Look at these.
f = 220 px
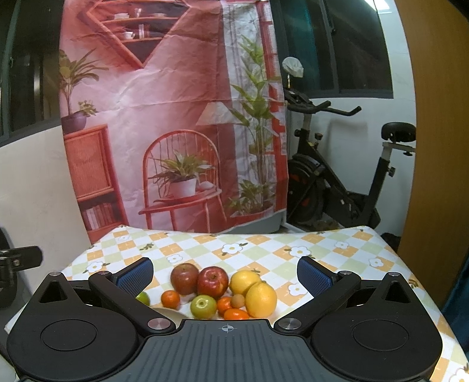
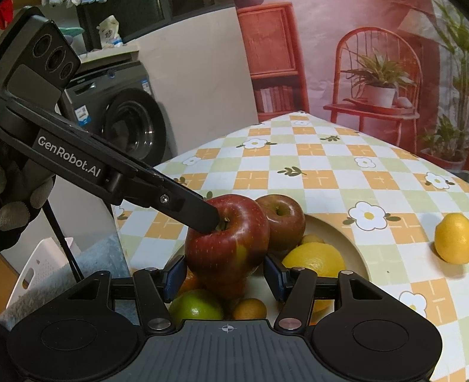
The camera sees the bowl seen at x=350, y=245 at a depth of 7.4 inches.
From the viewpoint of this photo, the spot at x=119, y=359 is 1.4 inches away.
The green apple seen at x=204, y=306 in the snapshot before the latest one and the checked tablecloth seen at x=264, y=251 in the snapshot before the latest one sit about 9.9 inches from each other.
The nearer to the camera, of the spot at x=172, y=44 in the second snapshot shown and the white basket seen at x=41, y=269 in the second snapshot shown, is the white basket seen at x=41, y=269 in the second snapshot shown.
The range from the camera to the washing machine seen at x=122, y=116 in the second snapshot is 40.5 inches.
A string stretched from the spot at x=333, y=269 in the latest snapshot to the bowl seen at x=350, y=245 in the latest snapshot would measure 2.2 inches.
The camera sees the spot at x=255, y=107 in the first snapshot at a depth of 47.4 inches.
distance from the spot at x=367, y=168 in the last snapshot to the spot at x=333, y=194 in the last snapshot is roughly 4.3 inches
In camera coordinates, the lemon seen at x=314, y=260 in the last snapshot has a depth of 6.0 inches.
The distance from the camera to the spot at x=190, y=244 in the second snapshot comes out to 5.0 inches.
